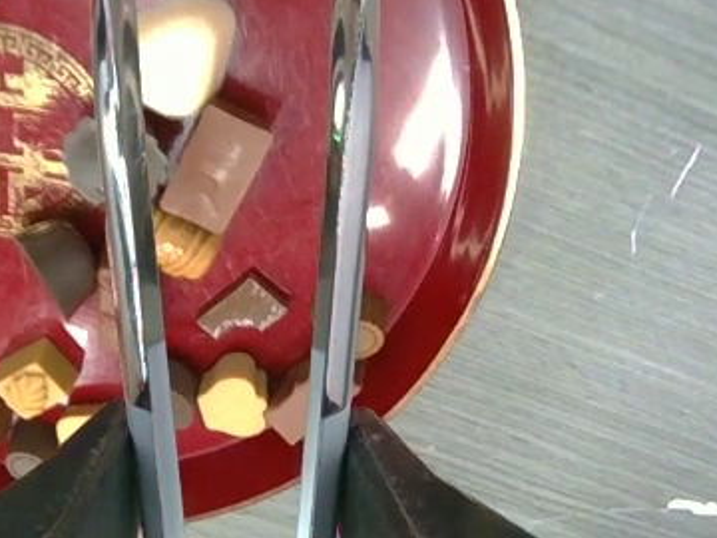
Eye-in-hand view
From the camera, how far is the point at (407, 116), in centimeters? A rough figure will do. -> I'd say 26 centimeters.
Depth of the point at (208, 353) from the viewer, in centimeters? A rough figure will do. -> 30 centimeters or so.
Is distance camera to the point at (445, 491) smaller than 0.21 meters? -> Yes.
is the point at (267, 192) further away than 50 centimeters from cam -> No.
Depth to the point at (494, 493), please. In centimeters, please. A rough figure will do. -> Its depth is about 34 centimeters.
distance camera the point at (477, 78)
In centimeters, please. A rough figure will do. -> Depth: 25 centimeters.
